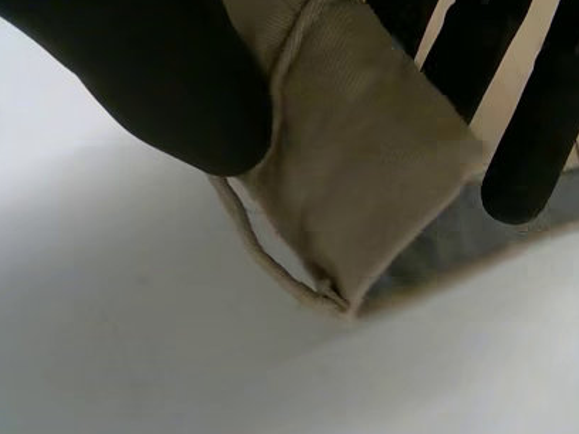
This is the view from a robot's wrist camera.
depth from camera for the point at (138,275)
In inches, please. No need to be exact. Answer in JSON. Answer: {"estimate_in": 8}
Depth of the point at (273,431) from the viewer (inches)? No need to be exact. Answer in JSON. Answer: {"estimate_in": 8}
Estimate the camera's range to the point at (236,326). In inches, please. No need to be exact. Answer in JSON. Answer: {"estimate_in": 8}
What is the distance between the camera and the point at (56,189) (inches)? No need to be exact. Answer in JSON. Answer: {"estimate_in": 8}
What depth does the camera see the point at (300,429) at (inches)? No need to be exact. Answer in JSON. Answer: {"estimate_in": 8}
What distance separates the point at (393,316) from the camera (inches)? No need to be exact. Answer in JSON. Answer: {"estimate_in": 8}
